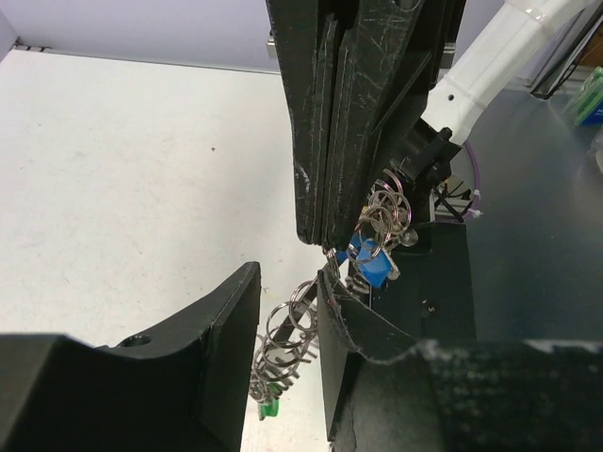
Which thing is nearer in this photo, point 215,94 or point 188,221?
point 188,221

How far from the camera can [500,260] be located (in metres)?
0.514

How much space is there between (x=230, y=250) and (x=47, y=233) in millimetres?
267

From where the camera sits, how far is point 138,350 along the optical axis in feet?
0.213

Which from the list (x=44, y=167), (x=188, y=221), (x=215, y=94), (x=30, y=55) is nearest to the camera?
(x=188, y=221)

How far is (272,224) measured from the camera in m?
0.537

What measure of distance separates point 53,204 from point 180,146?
8.18 inches

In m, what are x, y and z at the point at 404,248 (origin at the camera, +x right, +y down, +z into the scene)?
(0.146, 0.025, 0.516)

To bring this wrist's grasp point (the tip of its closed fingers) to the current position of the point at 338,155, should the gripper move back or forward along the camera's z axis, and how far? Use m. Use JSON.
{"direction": "back", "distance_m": 0.034}

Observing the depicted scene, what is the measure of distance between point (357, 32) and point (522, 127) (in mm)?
659

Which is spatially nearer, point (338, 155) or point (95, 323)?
point (338, 155)

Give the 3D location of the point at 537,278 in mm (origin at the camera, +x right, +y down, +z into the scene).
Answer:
(325, 66, 501)

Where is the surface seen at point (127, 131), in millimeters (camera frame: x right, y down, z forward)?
(-289, -166, 619)

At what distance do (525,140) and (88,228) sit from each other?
0.706 metres

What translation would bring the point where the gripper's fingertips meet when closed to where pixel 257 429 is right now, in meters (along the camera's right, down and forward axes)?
(-0.042, 0.206, 0.262)

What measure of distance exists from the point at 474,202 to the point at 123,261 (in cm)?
51.4

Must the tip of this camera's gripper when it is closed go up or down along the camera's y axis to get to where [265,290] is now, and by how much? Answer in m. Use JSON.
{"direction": "down", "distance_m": 0.062}

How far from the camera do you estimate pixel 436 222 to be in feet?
1.753

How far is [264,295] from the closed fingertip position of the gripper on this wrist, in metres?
0.346

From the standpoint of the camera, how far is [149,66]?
698 mm

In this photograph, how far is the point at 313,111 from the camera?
0.114m

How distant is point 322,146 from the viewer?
0.381ft

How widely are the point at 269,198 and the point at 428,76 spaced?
0.435 metres

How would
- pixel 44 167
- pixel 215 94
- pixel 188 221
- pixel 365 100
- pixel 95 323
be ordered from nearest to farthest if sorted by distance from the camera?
pixel 365 100 < pixel 95 323 < pixel 188 221 < pixel 44 167 < pixel 215 94

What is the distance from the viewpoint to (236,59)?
2.420 ft

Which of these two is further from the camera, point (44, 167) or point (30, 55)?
point (30, 55)

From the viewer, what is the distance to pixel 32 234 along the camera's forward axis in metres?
0.525
